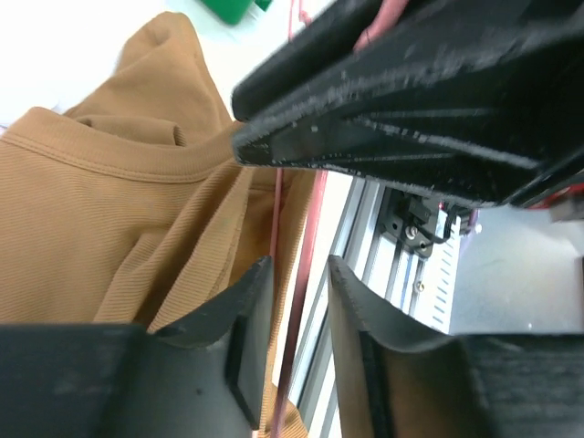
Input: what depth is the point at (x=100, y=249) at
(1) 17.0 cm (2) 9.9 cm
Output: 1
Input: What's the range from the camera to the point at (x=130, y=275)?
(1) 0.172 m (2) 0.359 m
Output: 1
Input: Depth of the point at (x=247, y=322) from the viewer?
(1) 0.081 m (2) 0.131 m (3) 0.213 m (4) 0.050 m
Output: 1
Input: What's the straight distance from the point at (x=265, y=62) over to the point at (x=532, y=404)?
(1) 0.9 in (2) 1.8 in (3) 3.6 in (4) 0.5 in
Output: 3
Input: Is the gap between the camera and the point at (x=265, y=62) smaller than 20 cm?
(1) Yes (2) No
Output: 1
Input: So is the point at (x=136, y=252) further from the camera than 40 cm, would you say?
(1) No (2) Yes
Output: 1
